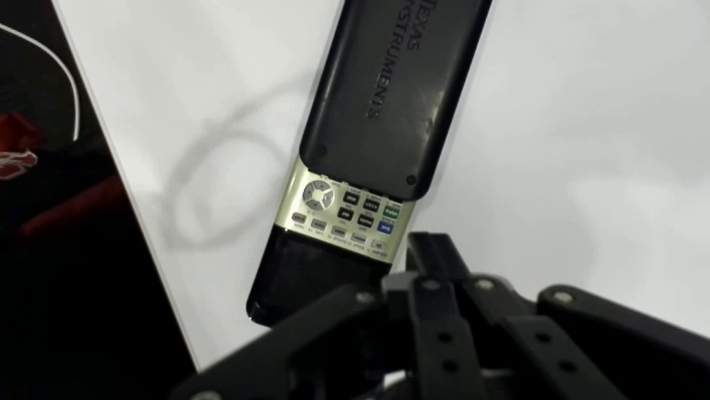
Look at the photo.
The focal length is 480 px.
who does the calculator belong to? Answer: i can't tell who owns it from the photo.
Give me the depth of the cover at [399, 74]. Reply in plain English. Answer: 27.9 cm from the camera.
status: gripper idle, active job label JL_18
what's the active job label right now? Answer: the active job label is JL_18.
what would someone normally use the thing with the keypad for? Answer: it's normally used for working out maths problems.
depth of the calculator at [344, 215]
Reply in plain English. Answer: That's 29.0 cm.
Quick one: depth of the point at [183, 50]? Reply in plain English. Answer: About 28.6 cm from the camera.
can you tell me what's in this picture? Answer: a texas instruments calculator with its black cover partly slid over it lies on a white surface, with a black gripper in front and a dark area with something red off to the left.
